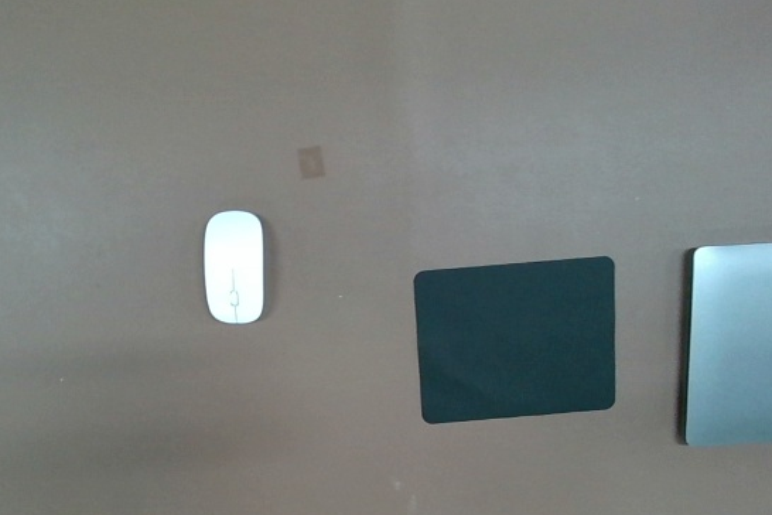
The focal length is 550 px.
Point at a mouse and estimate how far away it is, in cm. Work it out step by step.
Pixel: (235, 245)
Edge pixels: (234, 211), (234, 323)
Size in pixels = 323 - 211 = 112 px
Physical size ≈ 11.1 cm
Depth = focal length × physical size / size in pixels = 550 × 11.1 / 112 = 54.5 cm
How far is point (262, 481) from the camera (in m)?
0.595
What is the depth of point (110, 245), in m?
0.557
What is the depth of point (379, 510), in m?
0.600
